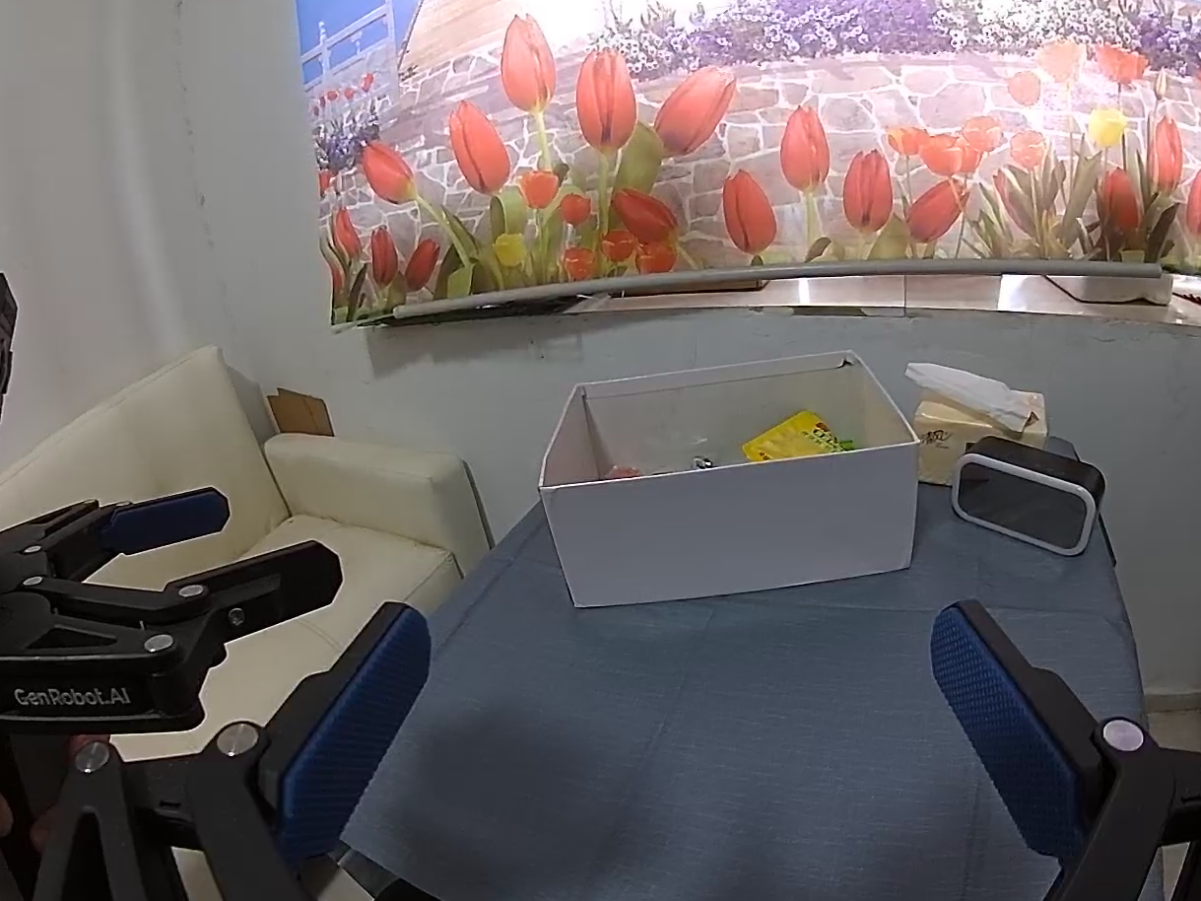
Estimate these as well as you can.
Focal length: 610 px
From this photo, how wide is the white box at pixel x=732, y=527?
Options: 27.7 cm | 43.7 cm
27.7 cm
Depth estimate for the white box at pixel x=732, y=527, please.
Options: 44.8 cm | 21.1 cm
44.8 cm
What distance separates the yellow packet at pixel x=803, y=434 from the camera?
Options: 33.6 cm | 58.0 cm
58.0 cm
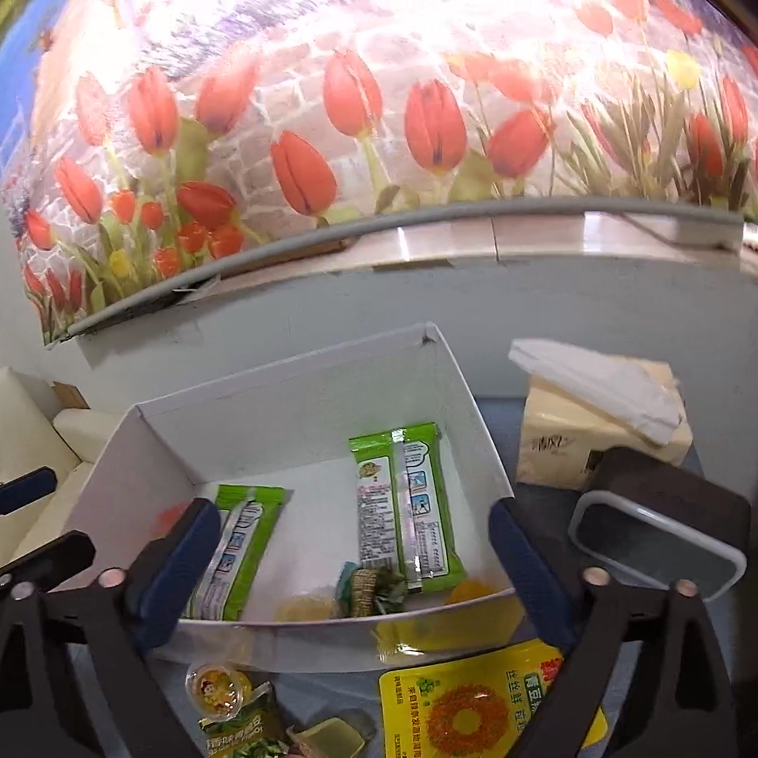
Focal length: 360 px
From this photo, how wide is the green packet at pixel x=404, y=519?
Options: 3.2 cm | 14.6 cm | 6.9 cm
6.9 cm
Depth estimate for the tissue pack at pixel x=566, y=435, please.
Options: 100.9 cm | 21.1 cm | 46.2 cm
21.1 cm
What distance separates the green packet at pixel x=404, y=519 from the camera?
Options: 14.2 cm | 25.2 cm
25.2 cm
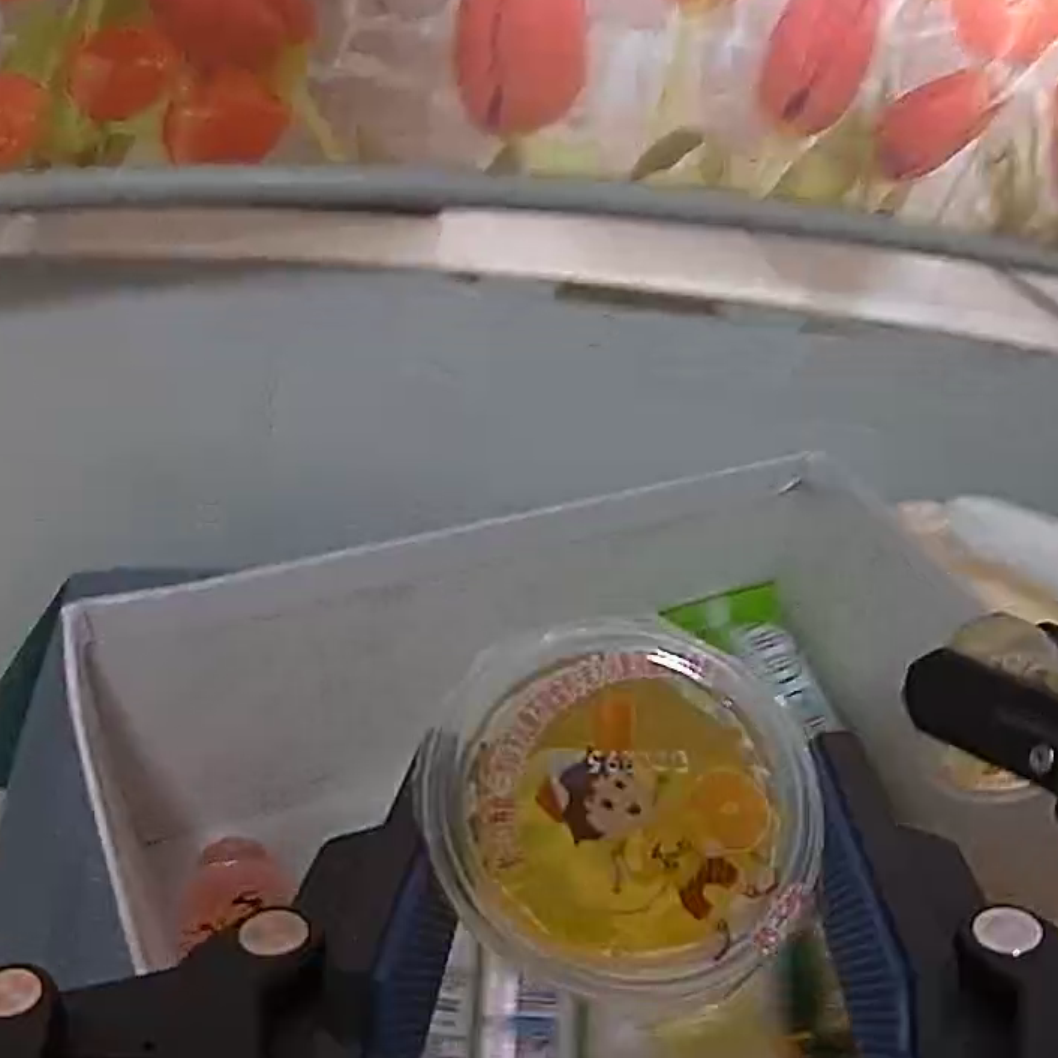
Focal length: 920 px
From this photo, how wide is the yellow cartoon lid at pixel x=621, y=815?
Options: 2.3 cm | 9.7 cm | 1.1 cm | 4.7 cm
4.7 cm
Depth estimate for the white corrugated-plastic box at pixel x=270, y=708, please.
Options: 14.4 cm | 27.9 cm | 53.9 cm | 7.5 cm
27.9 cm
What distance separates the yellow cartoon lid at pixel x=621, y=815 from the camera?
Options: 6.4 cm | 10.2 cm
10.2 cm
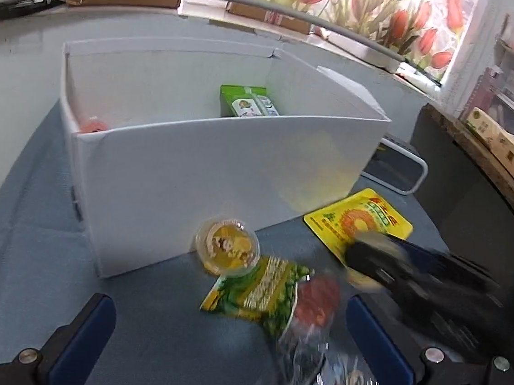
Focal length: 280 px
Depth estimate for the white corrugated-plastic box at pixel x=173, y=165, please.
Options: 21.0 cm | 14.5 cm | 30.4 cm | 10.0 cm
14.5 cm
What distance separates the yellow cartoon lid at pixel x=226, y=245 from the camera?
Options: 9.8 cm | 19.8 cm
19.8 cm
